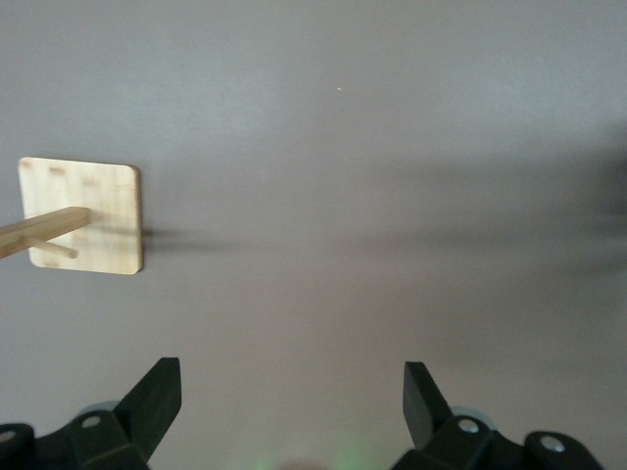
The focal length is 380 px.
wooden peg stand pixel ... (x=82, y=214)
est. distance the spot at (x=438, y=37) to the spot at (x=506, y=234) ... 0.284 meters
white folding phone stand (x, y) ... white folding phone stand not visible
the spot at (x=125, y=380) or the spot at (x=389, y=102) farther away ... the spot at (x=125, y=380)
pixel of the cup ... not in this picture
